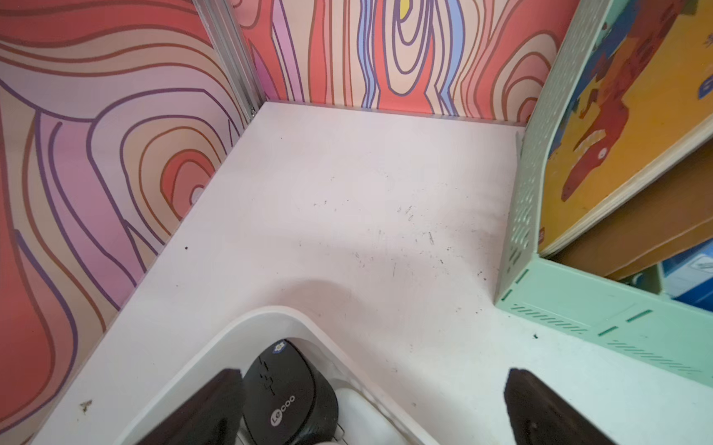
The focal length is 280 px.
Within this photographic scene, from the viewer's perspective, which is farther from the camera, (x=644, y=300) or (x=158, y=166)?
(x=158, y=166)

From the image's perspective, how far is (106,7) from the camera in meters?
0.299

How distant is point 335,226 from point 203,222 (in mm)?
171

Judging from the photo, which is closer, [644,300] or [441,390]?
[644,300]

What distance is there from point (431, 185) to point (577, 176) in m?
0.157

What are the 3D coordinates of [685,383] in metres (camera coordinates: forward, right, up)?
(0.209, 0.269, -0.123)

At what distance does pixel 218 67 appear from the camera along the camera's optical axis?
0.444m

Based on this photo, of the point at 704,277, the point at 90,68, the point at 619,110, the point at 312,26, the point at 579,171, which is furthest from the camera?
the point at 312,26

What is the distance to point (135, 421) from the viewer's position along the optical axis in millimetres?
206

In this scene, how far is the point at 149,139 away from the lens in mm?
357

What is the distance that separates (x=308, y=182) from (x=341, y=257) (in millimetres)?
123

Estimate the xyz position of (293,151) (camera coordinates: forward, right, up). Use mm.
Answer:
(427, -93, 99)

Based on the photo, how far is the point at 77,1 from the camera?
27.7 cm

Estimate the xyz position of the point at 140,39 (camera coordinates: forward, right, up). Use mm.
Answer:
(333, -242, 193)

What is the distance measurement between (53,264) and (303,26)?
15.77 inches

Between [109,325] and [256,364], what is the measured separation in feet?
0.794

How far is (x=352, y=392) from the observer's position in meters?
0.215

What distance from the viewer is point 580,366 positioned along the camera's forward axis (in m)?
0.226

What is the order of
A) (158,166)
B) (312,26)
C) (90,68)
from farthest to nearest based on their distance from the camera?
(312,26) > (158,166) > (90,68)

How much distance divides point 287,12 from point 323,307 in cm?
39.1

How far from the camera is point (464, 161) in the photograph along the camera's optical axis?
0.379 meters

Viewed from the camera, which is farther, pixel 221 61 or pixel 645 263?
pixel 221 61

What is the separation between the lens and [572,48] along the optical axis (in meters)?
0.287
